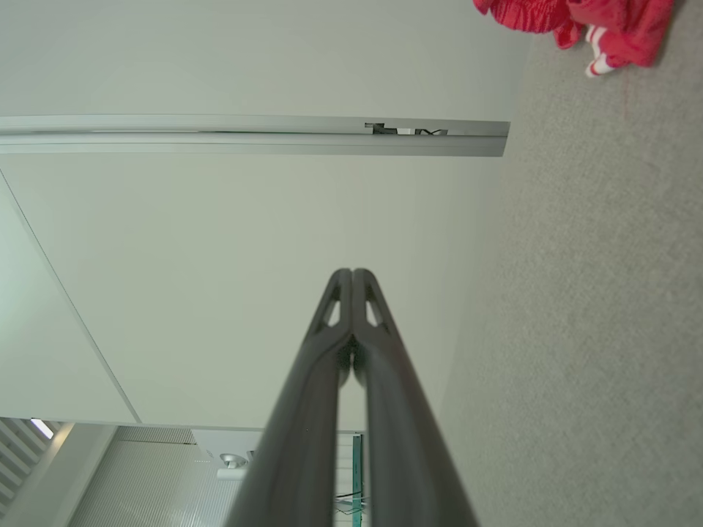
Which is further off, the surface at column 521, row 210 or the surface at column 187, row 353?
The surface at column 187, row 353.

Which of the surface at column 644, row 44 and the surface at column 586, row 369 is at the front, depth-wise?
The surface at column 644, row 44.

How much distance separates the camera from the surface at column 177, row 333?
About 0.971m.

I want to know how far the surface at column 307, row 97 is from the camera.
About 0.621m.

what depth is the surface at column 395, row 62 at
About 0.586m.

